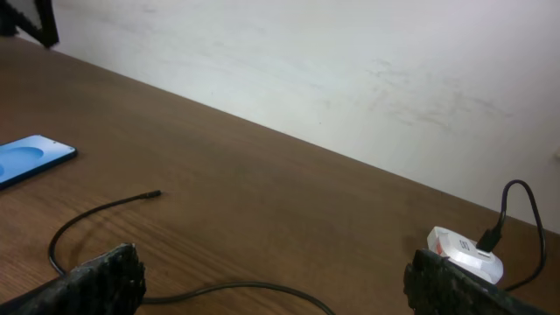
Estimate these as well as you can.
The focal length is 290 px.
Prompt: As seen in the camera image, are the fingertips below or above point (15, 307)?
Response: In the camera image, the fingertips are above point (15, 307).

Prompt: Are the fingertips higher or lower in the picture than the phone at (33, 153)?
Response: The fingertips are lower in the picture.

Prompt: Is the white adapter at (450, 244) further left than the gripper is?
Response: No.

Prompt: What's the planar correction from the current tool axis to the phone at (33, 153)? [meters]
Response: It's 0.324 meters left and 0.079 meters down.

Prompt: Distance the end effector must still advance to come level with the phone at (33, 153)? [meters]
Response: That'd be 0.265 meters.

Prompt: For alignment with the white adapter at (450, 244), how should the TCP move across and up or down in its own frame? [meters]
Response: Go 0.203 meters right and 0.162 meters down.

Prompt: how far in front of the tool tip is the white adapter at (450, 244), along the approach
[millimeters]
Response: 190 millimeters forward.

